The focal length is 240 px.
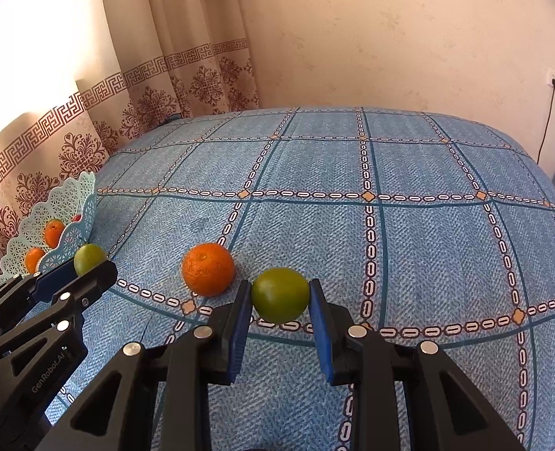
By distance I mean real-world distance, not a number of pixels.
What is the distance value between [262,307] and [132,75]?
69.1 centimetres

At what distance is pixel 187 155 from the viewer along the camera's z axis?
0.333 meters

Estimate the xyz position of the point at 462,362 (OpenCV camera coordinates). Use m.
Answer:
(0.115, 0.086, 0.098)

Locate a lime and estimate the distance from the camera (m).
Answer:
(280, 294), 0.110 m

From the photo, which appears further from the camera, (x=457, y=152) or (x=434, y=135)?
(x=434, y=135)

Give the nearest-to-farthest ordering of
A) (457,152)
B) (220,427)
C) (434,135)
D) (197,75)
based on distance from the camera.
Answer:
(220,427) < (457,152) < (434,135) < (197,75)

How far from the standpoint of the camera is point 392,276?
0.514 ft

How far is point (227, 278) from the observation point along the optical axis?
0.162 metres

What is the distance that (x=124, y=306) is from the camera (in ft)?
0.561

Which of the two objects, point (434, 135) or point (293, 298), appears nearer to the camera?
point (293, 298)

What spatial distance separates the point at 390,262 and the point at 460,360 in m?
0.092

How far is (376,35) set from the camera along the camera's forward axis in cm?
67.4

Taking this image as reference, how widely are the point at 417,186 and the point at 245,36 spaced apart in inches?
39.95

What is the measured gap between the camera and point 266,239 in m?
0.204

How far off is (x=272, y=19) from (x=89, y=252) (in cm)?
108.9

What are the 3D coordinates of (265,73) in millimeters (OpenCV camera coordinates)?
(-56, -690, 940)

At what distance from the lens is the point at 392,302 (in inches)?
5.63

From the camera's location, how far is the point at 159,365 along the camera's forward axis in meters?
0.066
